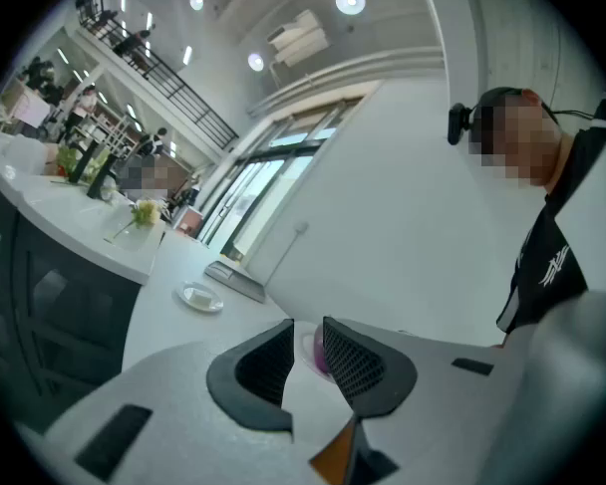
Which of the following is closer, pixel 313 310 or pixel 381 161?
pixel 313 310

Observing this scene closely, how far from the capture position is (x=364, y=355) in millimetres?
59

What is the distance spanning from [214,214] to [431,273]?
3571mm

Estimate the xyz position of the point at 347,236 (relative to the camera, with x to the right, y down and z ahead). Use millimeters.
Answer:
(277, -38, 922)

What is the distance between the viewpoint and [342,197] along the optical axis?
107.3cm

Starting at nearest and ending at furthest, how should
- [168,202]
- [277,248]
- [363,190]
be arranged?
[363,190] < [277,248] < [168,202]

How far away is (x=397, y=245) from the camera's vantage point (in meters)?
0.75

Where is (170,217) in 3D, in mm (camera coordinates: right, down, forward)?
(-3304, -644, 3077)

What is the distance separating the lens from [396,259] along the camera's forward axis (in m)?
0.72

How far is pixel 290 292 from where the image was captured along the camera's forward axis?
934 mm

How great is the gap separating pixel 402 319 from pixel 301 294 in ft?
1.86

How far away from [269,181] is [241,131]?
4.09 meters

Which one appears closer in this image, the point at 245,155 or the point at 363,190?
the point at 363,190

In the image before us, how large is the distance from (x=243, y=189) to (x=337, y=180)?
223.1cm

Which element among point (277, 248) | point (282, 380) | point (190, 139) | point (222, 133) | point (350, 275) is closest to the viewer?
point (282, 380)

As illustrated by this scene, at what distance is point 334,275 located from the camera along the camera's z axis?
0.85 m

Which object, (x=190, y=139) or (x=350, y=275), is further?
(x=190, y=139)

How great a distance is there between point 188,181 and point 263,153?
2271mm

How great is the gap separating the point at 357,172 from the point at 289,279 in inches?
37.98

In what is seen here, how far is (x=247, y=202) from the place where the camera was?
8.024 feet

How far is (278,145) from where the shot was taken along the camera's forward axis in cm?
272.1

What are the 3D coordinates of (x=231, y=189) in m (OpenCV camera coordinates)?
(-1.608, -1.202, 3.152)

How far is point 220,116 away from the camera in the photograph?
3819mm
